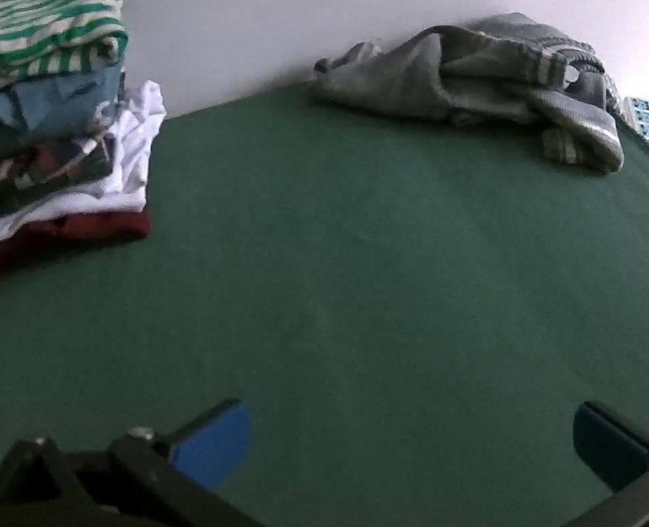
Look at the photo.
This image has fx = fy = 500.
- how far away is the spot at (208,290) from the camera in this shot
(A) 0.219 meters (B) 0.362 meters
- (B) 0.362 meters
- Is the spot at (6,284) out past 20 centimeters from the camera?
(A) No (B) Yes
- (B) Yes
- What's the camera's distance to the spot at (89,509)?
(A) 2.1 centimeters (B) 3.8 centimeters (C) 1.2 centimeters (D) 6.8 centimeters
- (D) 6.8 centimeters
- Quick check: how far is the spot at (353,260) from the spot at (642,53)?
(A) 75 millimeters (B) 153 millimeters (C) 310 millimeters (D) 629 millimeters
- (D) 629 millimeters
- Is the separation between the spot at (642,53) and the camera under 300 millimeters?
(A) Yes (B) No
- (B) No
